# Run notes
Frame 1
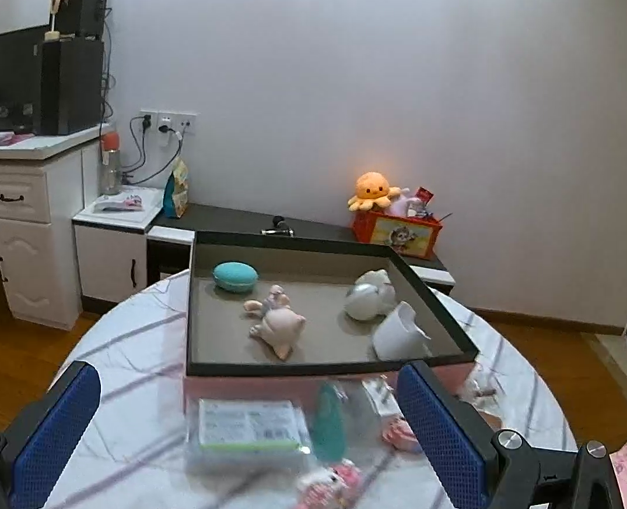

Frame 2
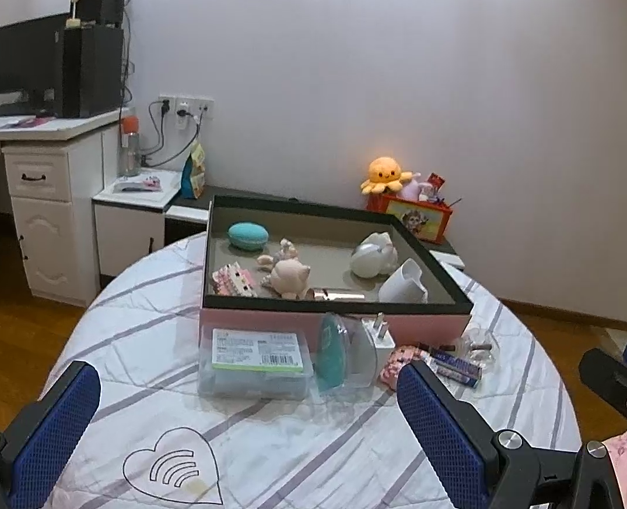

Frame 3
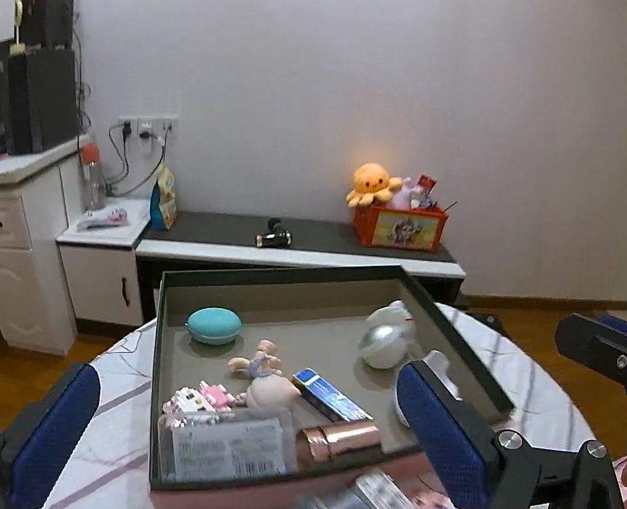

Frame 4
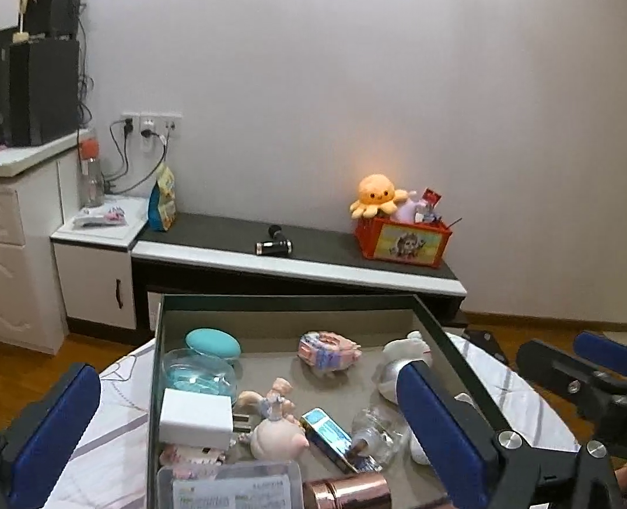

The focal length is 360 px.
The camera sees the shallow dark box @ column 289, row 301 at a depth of 35.0 centimeters.
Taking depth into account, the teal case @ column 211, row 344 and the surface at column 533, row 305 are 205.8 centimeters apart.
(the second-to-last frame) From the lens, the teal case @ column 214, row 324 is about 32.5 centimeters away.
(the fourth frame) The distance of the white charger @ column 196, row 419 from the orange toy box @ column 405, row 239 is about 115.2 centimeters.
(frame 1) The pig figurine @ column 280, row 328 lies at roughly 33.0 centimeters from the camera.
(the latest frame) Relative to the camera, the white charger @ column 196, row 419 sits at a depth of 20.6 centimeters.
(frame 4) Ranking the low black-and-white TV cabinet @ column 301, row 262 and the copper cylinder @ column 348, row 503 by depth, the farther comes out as the low black-and-white TV cabinet.
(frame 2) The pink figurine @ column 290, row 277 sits 37.0 centimeters from the camera.
